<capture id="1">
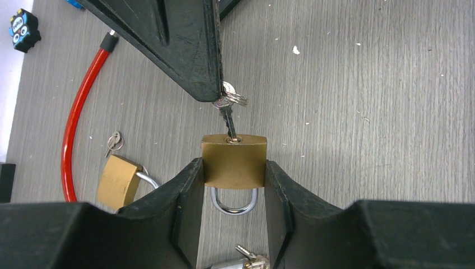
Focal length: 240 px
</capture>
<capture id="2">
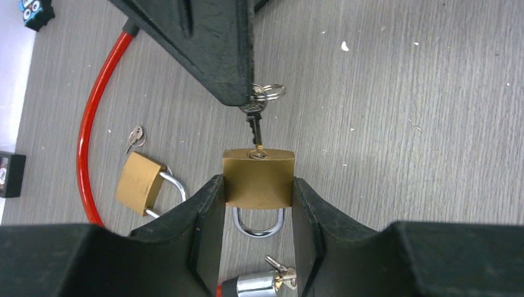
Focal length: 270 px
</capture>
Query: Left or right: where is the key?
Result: left
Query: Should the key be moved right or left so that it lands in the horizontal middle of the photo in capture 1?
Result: right
